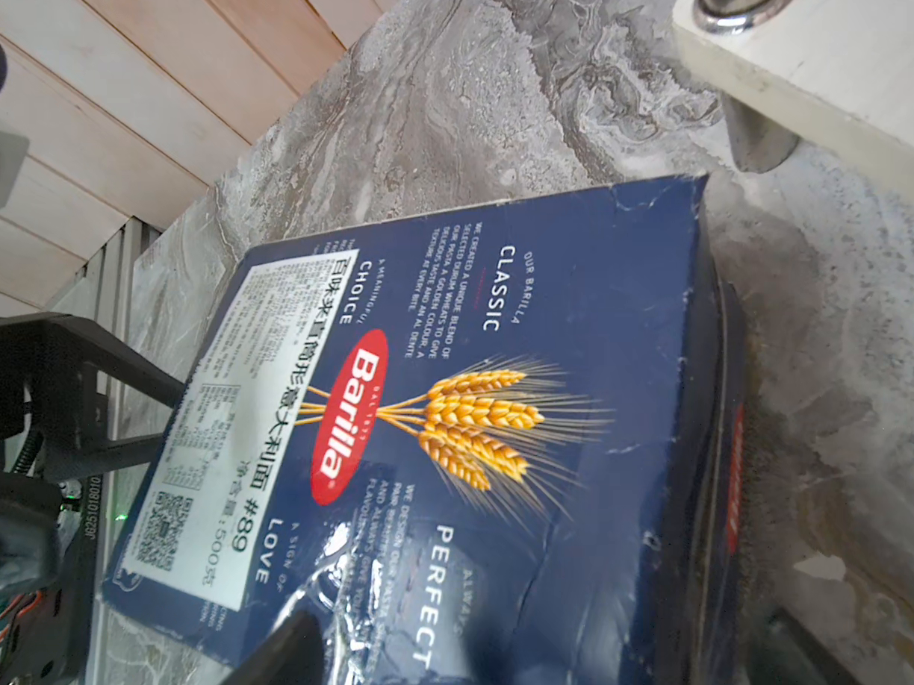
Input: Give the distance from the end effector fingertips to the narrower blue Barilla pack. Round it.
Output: About 5 cm straight-line.
